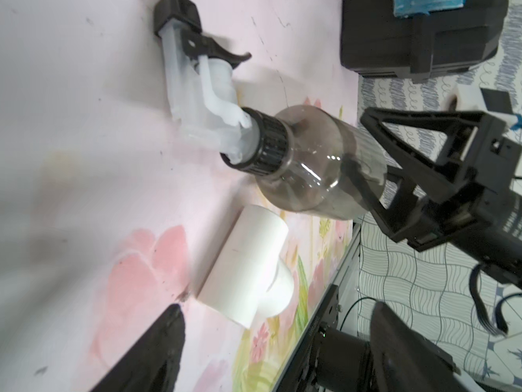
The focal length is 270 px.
(1) How far does the small white pipe tee lie from the point of view of this shot?
Solution: 6 in.
(2) Distance between end-effector fingertips and the smoky dark bottle?
Solution: 3 in.
(3) Is the small white pipe tee sitting left or right of the fingertips?
Solution: Left.
